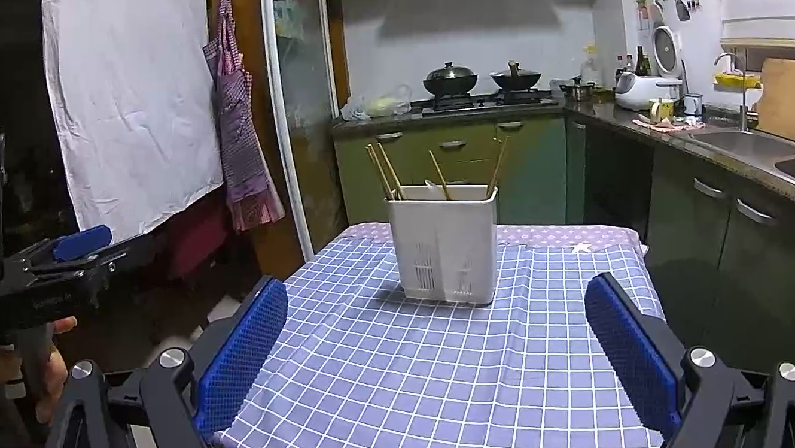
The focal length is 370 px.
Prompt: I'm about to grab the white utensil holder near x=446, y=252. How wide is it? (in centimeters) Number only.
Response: 13.9

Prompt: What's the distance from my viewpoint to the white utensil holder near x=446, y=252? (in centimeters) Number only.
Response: 48.6

